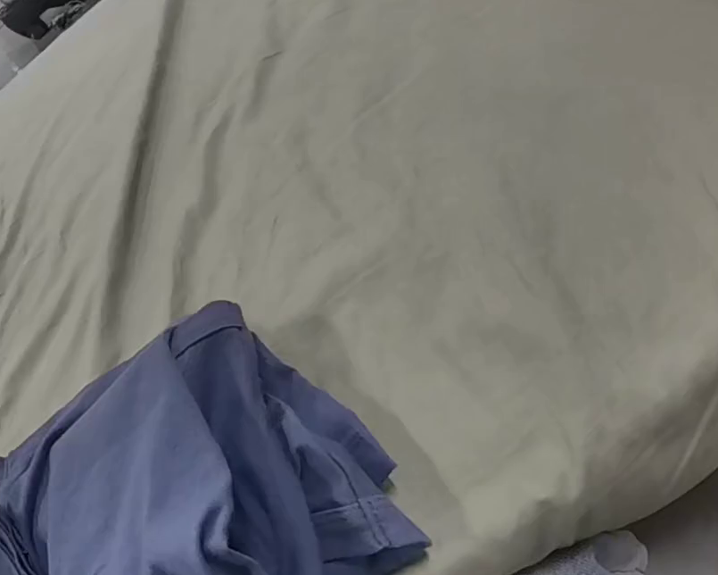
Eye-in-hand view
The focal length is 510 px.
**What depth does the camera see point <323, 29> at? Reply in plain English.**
Its depth is about 0.417 m.

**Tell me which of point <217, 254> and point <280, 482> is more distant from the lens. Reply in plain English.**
Point <217, 254> is the farther one.

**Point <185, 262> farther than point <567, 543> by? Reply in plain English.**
My estimate is 0.119 m.

